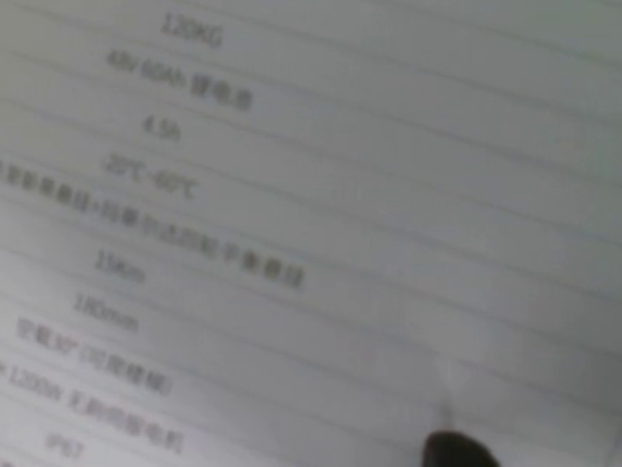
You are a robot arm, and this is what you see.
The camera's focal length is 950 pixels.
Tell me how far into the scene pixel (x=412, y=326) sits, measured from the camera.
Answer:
Approximately 13.6 cm.
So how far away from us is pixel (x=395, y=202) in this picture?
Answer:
Approximately 13.5 cm.
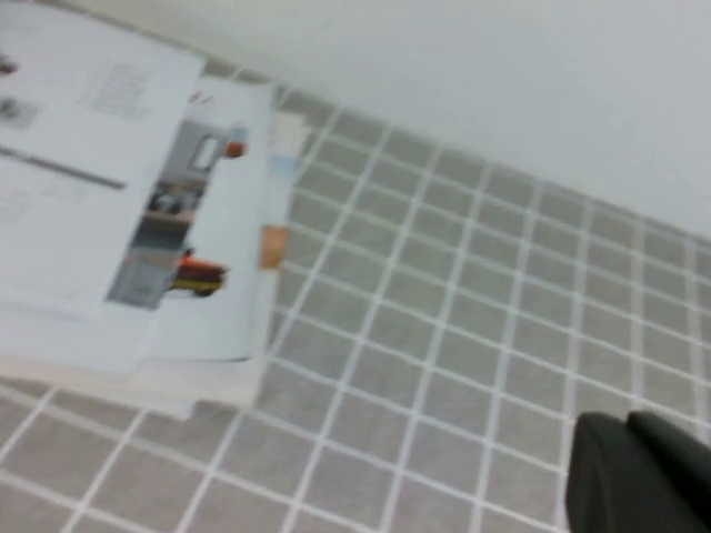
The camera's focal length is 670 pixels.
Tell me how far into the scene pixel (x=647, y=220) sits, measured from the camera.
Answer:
Approximately 61.0 cm.
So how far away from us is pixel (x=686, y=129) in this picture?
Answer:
Approximately 54.7 cm.
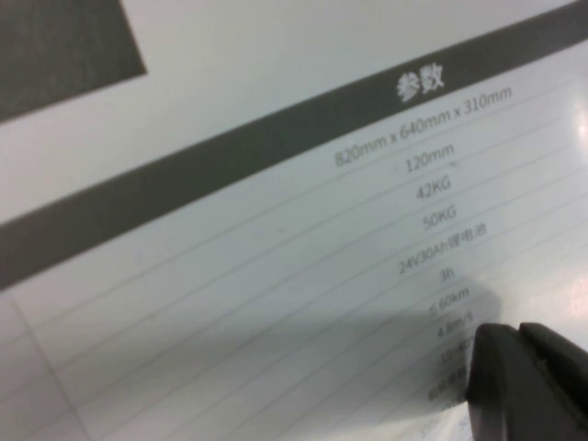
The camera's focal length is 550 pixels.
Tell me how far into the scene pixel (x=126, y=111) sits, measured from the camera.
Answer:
Approximately 7.8 cm.
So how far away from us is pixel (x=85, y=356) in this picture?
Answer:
Approximately 8.0 cm.
